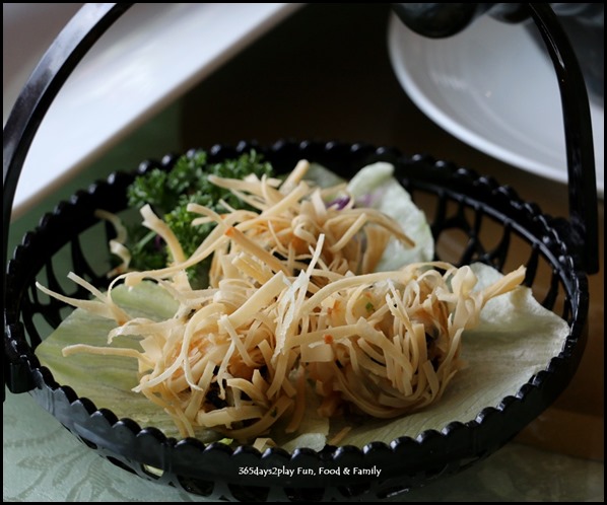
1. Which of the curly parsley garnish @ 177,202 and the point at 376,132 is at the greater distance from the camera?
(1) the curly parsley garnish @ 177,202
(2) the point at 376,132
2
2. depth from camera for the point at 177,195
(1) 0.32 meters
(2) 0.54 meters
2
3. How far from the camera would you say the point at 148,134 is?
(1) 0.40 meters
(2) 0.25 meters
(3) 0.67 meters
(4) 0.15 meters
3
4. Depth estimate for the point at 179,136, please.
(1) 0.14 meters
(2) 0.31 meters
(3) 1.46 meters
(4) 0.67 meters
4
